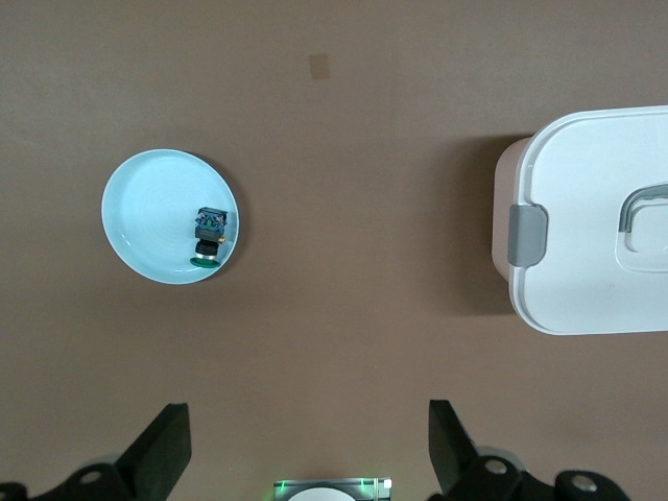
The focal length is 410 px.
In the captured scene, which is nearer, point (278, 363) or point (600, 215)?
point (600, 215)

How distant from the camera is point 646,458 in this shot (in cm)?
66.5

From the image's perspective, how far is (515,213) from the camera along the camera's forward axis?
1.339ft

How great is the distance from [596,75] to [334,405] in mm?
590

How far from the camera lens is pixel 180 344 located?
610 millimetres

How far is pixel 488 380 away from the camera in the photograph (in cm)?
62.7

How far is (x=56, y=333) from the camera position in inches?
23.81

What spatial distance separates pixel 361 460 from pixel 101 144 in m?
0.617

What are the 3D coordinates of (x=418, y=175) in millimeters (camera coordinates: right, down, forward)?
(109, -107, 546)

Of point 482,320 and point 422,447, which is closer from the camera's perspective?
point 482,320

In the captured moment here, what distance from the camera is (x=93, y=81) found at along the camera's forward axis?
1.686ft

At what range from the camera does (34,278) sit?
0.582 meters

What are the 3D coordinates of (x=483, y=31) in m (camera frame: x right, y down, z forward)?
(0.183, -0.278, 0.500)

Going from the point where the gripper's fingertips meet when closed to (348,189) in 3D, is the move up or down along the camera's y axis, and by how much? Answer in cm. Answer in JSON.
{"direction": "up", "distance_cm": 15.1}

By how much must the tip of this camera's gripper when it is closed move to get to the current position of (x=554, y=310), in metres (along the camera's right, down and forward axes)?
(0.242, -0.003, 0.264)

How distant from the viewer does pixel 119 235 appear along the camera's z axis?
56.0cm

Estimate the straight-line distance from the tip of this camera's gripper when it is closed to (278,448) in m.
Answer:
0.563

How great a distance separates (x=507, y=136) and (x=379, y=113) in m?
0.173

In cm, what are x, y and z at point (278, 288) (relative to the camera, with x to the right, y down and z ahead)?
(-8.6, 4.9, 58.7)

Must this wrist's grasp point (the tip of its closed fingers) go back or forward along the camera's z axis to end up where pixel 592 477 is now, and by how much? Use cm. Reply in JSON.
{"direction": "back", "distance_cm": 7.0}

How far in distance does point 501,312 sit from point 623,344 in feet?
0.661

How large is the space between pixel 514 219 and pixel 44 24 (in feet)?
1.978

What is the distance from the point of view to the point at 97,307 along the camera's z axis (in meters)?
0.594

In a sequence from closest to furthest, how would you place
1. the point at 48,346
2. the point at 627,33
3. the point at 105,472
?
the point at 105,472, the point at 627,33, the point at 48,346

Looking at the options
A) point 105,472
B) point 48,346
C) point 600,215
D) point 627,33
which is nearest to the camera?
point 105,472

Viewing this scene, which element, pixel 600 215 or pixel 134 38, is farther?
pixel 134 38

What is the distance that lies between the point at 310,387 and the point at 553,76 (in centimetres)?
55.2
